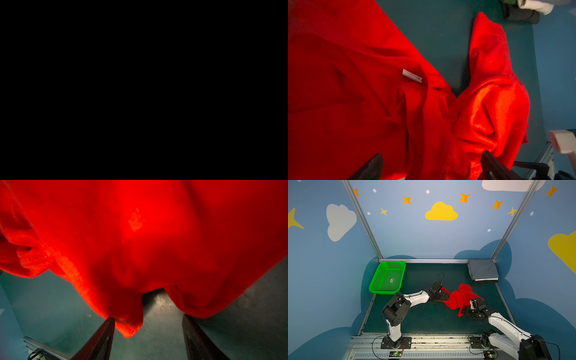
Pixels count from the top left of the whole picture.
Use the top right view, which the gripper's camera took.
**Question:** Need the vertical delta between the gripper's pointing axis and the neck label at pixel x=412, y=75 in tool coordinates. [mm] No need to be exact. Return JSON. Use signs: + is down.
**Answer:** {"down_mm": -46}

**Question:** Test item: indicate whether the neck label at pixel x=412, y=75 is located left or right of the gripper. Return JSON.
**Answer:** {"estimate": "left"}

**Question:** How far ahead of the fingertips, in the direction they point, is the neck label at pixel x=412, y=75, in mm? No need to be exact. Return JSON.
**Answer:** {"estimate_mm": 68}

